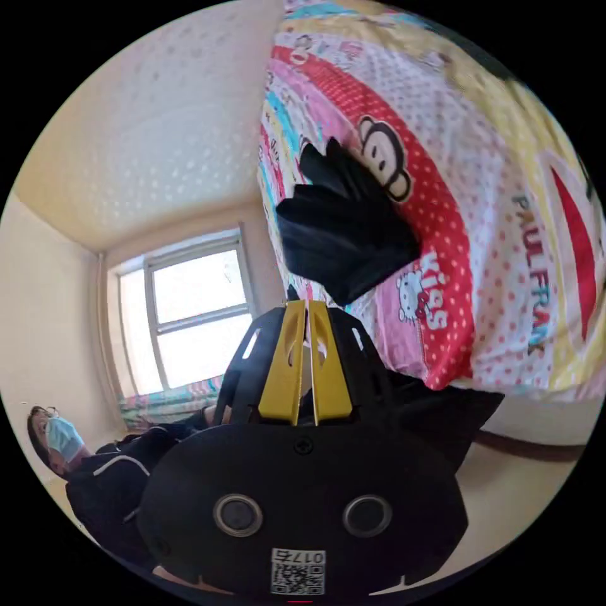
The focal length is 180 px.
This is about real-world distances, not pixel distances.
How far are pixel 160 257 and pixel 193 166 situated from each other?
1315mm

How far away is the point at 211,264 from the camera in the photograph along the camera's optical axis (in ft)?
6.862

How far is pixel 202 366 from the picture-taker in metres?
1.915

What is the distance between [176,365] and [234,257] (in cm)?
160.2

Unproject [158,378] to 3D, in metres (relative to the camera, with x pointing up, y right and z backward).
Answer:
(-0.928, -1.918, -1.787)

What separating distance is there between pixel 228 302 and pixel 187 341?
73.1 centimetres

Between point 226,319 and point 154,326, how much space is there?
3.428ft

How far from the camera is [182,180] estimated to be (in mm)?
1279

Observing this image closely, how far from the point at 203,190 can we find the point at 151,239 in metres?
0.976

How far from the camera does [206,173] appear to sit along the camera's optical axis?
1326 mm

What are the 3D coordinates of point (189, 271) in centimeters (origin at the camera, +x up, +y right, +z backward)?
(49.4, -148.4, -202.3)

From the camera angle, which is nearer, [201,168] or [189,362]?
[201,168]

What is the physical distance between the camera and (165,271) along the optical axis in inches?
76.85

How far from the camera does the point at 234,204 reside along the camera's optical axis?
1951 mm

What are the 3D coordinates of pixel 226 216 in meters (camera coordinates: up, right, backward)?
(1.158, -0.954, -1.943)

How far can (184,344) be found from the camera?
6.248 feet

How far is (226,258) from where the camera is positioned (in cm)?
213.8

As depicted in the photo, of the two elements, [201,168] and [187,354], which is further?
[187,354]

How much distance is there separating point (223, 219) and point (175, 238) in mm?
674

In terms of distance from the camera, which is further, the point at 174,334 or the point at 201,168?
the point at 174,334

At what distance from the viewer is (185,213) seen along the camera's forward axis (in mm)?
1750
